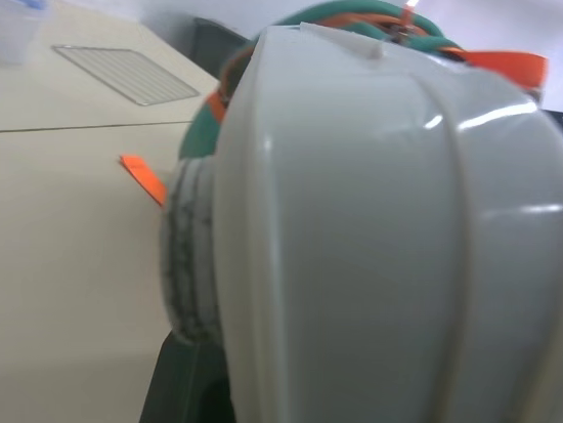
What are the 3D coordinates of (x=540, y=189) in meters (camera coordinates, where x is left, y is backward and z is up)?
(-0.034, -0.053, 0.003)

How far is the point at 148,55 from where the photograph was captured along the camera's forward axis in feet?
2.133

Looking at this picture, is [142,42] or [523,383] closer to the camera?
[523,383]

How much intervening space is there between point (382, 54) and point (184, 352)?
0.228ft

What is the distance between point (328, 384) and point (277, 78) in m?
0.050

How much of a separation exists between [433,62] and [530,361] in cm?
4.9

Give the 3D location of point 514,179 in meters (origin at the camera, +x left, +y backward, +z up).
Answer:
(-0.030, -0.054, 0.004)

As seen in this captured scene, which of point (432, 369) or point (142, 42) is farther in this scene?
point (142, 42)

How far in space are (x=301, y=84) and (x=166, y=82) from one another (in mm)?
588

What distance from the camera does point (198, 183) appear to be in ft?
0.201

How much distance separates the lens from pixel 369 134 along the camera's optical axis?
0.194 ft

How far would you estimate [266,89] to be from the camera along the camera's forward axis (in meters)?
0.067

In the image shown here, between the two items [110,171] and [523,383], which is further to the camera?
[110,171]

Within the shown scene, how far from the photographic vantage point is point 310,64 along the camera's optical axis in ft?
0.259

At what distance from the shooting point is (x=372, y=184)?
0.057 m

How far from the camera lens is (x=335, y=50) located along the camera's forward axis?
0.087 metres

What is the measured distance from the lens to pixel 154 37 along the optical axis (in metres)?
0.748

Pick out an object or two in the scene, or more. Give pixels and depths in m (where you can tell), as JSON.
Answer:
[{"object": "beige table", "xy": [32, 273]}, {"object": "glossy white rounded plastic box", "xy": [391, 285], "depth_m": 0.052}, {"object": "wire grid rack", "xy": [123, 74]}]
